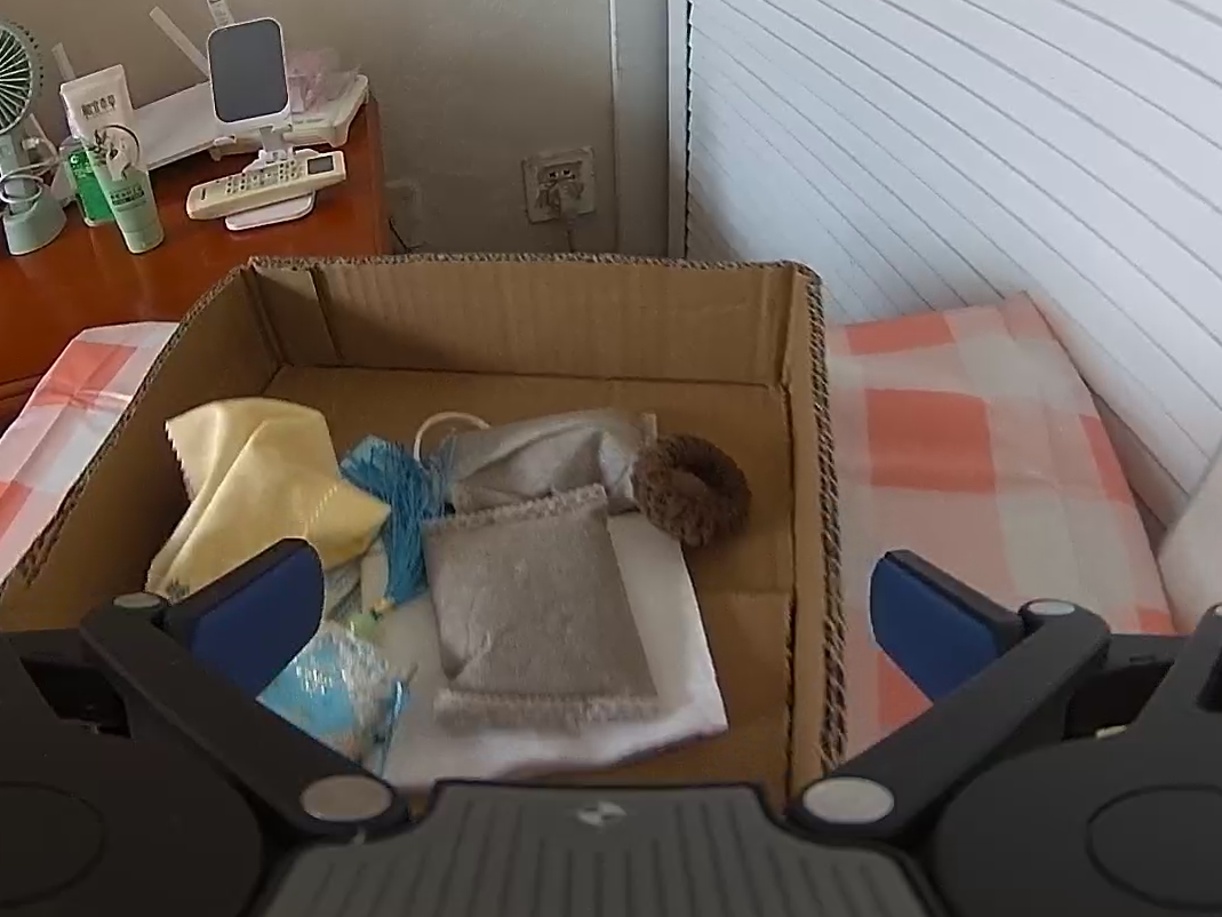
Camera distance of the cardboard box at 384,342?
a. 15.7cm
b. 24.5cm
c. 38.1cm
c. 38.1cm
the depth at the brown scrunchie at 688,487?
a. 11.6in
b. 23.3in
a. 11.6in
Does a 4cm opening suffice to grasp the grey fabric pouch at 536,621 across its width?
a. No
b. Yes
a. No
